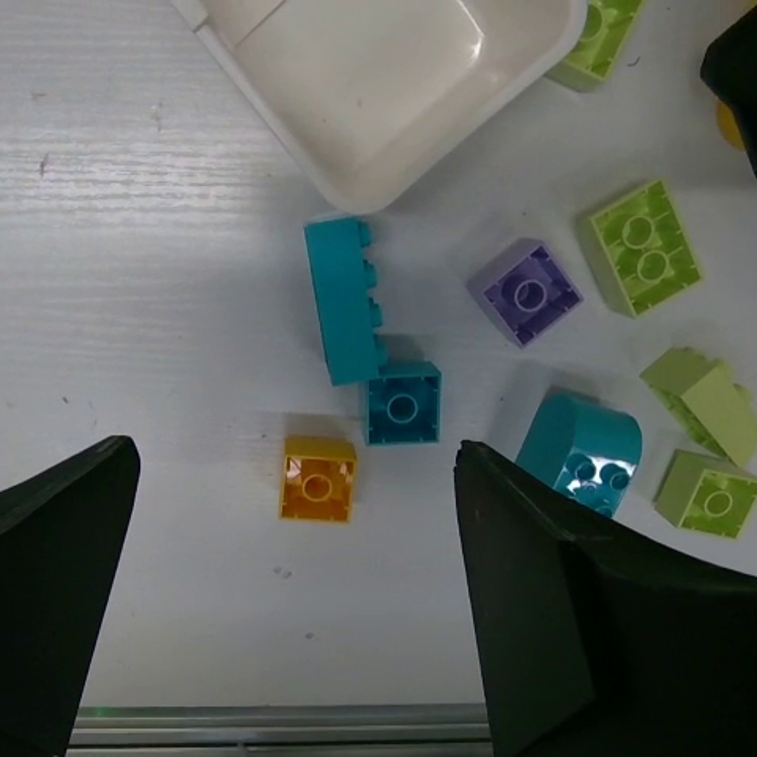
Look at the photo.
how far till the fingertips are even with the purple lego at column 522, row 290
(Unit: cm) 10.6 centimeters
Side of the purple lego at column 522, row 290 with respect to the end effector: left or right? Right
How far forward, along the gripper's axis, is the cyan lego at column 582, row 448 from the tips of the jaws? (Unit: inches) 2.3 inches
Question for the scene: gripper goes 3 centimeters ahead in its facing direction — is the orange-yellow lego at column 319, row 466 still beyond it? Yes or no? Yes
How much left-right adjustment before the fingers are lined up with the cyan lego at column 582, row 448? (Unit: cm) 11.6 centimeters right
